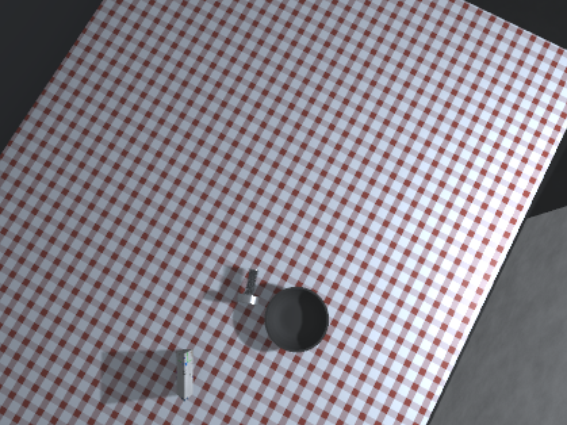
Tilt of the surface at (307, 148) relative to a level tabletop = 0 deg
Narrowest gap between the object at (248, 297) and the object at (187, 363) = 3.7 inches
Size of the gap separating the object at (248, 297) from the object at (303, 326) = 0.6 inches
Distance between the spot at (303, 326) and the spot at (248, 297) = 3.6 inches
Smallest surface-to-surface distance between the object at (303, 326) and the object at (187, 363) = 4.3 inches
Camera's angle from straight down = 9 deg
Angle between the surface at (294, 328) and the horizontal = 2 deg
